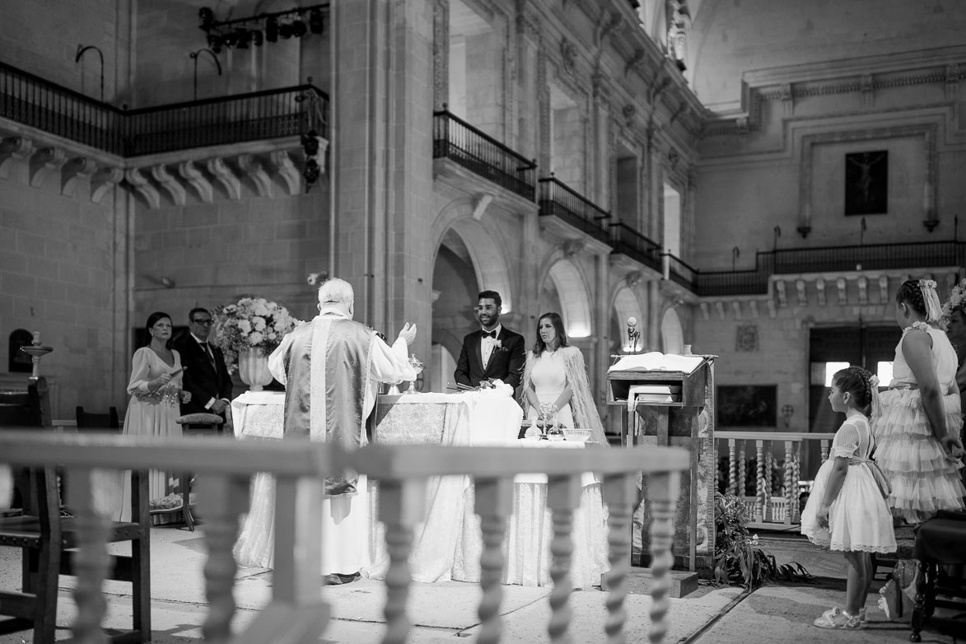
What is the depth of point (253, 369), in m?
7.848
